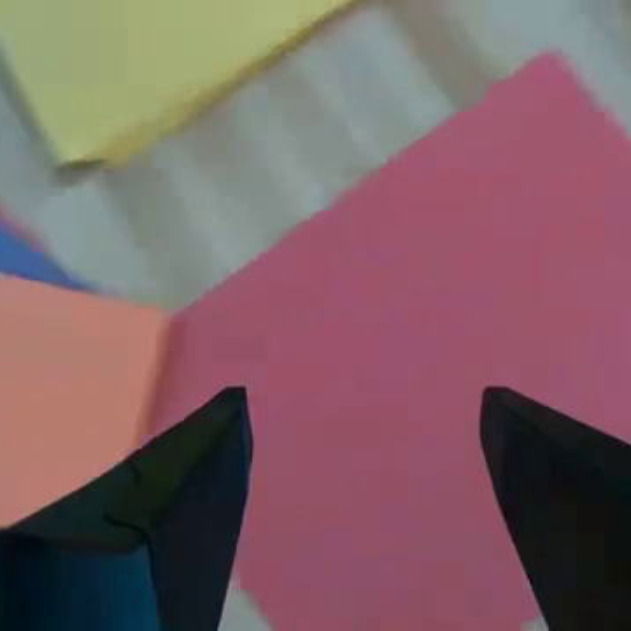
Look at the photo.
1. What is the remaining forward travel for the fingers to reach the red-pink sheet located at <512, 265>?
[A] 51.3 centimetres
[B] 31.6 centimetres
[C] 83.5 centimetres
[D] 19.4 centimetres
D
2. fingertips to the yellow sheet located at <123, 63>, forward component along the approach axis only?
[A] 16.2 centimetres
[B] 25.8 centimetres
B
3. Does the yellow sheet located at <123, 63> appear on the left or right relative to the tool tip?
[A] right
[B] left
B
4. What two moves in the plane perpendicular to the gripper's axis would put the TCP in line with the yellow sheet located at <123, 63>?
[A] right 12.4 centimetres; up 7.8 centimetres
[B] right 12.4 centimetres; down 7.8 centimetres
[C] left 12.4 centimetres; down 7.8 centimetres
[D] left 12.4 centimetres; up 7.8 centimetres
D
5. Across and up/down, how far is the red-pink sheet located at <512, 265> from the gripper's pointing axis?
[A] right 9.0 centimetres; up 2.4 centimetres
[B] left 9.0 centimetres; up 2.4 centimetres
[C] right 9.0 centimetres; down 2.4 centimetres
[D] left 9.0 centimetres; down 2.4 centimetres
C
